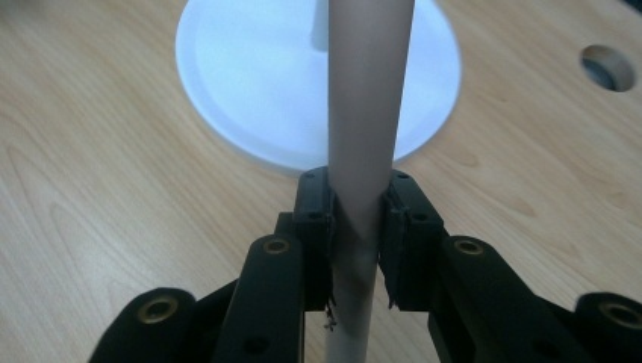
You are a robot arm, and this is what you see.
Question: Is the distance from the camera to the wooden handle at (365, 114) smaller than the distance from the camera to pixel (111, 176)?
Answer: yep

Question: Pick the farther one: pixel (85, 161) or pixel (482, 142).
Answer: pixel (482, 142)

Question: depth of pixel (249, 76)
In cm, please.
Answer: 22.8 cm

